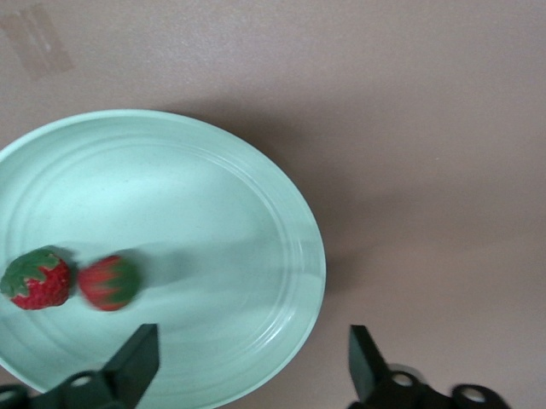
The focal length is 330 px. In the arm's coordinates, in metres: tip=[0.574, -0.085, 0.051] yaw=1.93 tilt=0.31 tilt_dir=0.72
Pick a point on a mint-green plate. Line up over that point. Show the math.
Mint-green plate: pixel (164, 187)
Spot straight below the gripper: (250, 276)
Offset right in the image ≈ -0.045 m
Offset up in the image ≈ 0.062 m
Image right, in the arm's axes = (cos(yaw), sin(yaw)) = (cos(1.93), sin(1.93)) = (-0.352, 0.936)
Image up, in the arm's axes = (-sin(yaw), cos(yaw)) = (-0.936, -0.352)
Move = offset right * image right + offset up * image up = -0.045 * (-0.352, 0.936) + 0.062 * (-0.936, -0.352) = (-0.042, -0.064) m
Target = tip + move = (0.574, -0.085) + (-0.042, -0.064) = (0.532, -0.149) m
Distance to move = sqrt((-0.042)^2 + (-0.064)^2) = 0.077 m
Lined up before moving (within 0.02 m)? 0.077 >= 0.02, so no
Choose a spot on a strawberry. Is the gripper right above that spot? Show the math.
Strawberry: pixel (35, 281)
Spot straight below the gripper: (250, 276)
Offset right in the image ≈ -0.117 m
Offset up in the image ≈ 0.018 m
Image right, in the arm's axes = (cos(yaw), sin(yaw)) = (cos(1.93), sin(1.93)) = (-0.352, 0.936)
Image up, in the arm's axes = (-sin(yaw), cos(yaw)) = (-0.936, -0.352)
Move = offset right * image right + offset up * image up = -0.117 * (-0.352, 0.936) + 0.018 * (-0.936, -0.352) = (0.024, -0.116) m
Target = tip + move = (0.574, -0.085) + (0.024, -0.116) = (0.598, -0.201) m
Distance to move = sqrt(0.024^2 + (-0.116)^2) = 0.118 m
Lined up (within 0.02 m)? 0.118 >= 0.02, so no
